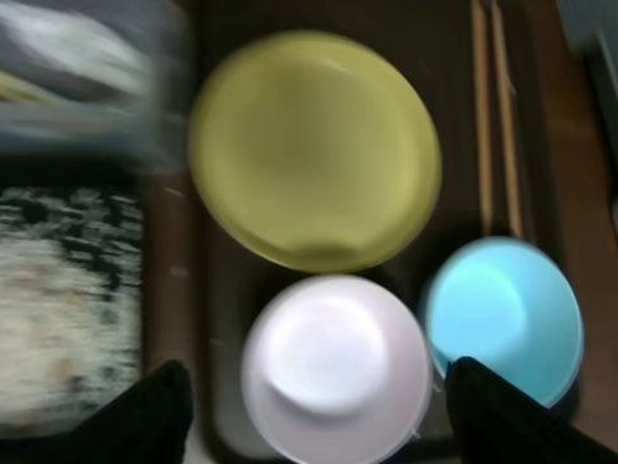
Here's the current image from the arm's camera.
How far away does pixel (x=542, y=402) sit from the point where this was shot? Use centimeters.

Depth: 28.5 centimeters.

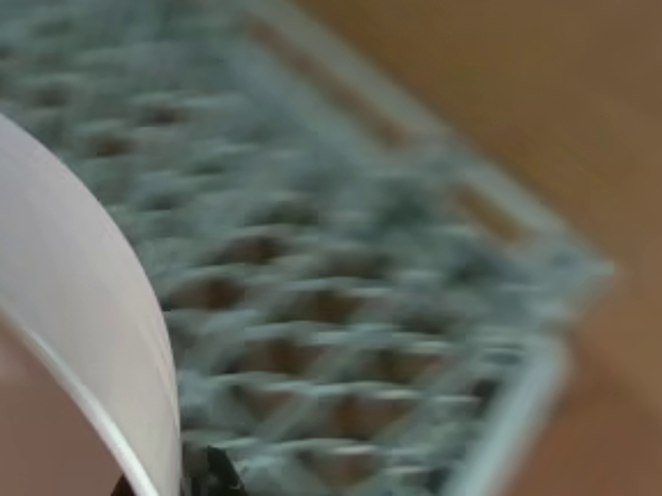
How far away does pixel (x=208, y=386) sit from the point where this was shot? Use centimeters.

Depth: 41.8 centimeters.

